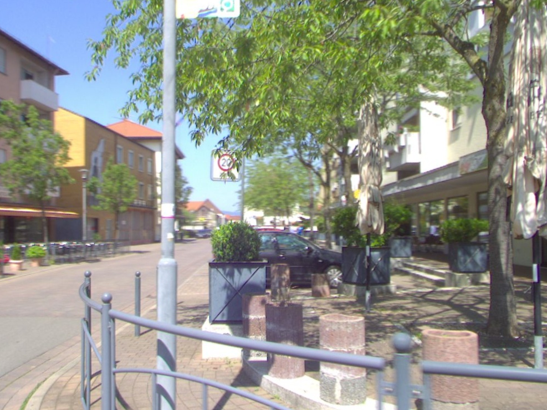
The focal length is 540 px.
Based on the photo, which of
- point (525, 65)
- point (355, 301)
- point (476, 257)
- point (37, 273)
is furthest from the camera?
point (37, 273)

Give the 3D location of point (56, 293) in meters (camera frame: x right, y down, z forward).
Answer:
(-5.48, 2.14, 13.15)

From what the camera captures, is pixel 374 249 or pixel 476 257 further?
pixel 476 257

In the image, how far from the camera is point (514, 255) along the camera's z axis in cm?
700

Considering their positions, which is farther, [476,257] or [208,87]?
[476,257]

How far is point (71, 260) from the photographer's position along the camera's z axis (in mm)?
24221

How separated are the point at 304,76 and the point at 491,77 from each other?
3468mm

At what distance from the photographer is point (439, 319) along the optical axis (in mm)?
8015

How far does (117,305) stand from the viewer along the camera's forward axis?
37.2ft

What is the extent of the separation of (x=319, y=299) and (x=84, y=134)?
36.0 m

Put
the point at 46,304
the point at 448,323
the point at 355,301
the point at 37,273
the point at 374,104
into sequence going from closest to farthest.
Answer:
the point at 448,323
the point at 374,104
the point at 355,301
the point at 46,304
the point at 37,273

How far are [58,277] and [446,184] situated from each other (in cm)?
1393

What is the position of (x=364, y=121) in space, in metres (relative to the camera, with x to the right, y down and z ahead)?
(1.37, -1.24, 8.69)

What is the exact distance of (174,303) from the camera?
36.3ft

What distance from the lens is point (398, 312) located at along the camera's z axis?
8.59 m

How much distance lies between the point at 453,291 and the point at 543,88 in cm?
661

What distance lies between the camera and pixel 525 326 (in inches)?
299

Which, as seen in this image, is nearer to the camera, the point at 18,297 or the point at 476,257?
the point at 18,297

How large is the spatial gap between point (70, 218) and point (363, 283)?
35.6 metres

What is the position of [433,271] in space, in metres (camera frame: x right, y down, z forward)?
(4.60, 1.87, 16.48)

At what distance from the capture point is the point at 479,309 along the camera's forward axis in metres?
8.91

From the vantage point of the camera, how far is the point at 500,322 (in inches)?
273

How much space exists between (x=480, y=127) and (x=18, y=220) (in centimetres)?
2723
